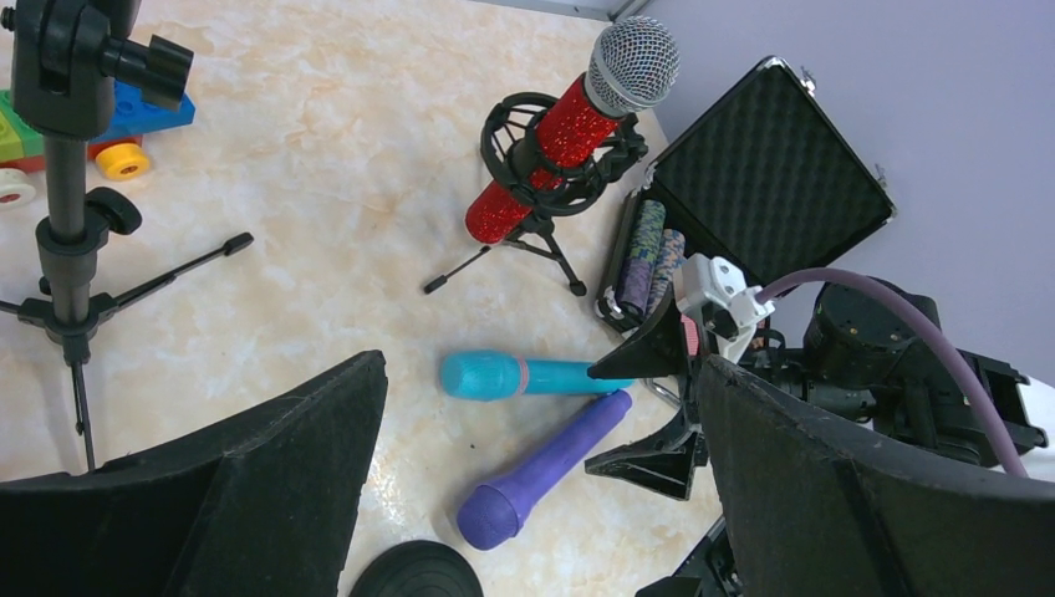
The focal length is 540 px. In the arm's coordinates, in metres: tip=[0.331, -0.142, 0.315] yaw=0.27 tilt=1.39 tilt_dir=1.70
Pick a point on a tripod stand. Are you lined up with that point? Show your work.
Tripod stand: pixel (75, 50)
Spot straight below the gripper: (278, 487)
Offset right in the picture ≈ -0.122 m
Offset up in the picture ≈ 0.062 m
Picture right, in the arm's axes = (cos(yaw), sin(yaw)) = (cos(0.27), sin(0.27)) = (0.964, 0.267)
Picture up, in the arm's axes = (-sin(yaw), cos(yaw)) = (-0.267, 0.964)
Move = offset right × picture right + offset up × picture up = -0.122 × (0.964, 0.267) + 0.062 × (-0.267, 0.964) = (-0.134, 0.027) m
Target = tip + move = (0.331, -0.142) + (-0.134, 0.027) = (0.197, -0.115) m
Distance to move = √((-0.134)² + 0.027²) = 0.137 m
Lined up (within 0.02 m)? 0.137 ≥ 0.02, so no
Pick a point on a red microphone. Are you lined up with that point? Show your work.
Red microphone: pixel (625, 83)
Spot straight below the gripper: (278, 487)
Offset right in the picture ≈ 0.082 m
Offset up in the picture ≈ 0.193 m
Picture right, in the arm's axes = (cos(yaw), sin(yaw)) = (cos(0.27), sin(0.27)) = (0.964, 0.267)
Picture up, in the arm's axes = (-sin(yaw), cos(yaw)) = (-0.267, 0.964)
Move = offset right × picture right + offset up × picture up = 0.082 × (0.964, 0.267) + 0.193 × (-0.267, 0.964) = (0.028, 0.208) m
Target = tip + move = (0.331, -0.142) + (0.028, 0.208) = (0.359, 0.066) m
Distance to move = √(0.028² + 0.208²) = 0.210 m
Lined up (within 0.02 m)? 0.210 ≥ 0.02, so no
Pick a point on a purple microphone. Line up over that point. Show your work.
Purple microphone: pixel (495, 509)
Spot straight below the gripper: (278, 487)
Offset right in the picture ≈ 0.151 m
Offset up in the picture ≈ -0.008 m
Picture right, in the arm's axes = (cos(yaw), sin(yaw)) = (cos(0.27), sin(0.27)) = (0.964, 0.267)
Picture up, in the arm's axes = (-sin(yaw), cos(yaw)) = (-0.267, 0.964)
Move = offset right × picture right + offset up × picture up = 0.151 × (0.964, 0.267) + (-0.008) × (-0.267, 0.964) = (0.148, 0.033) m
Target = tip + move = (0.331, -0.142) + (0.148, 0.033) = (0.479, -0.109) m
Distance to move = √(0.148² + 0.033²) = 0.152 m
Lined up to begin with (within 0.02 m)? 0.152 ≥ 0.02, so no
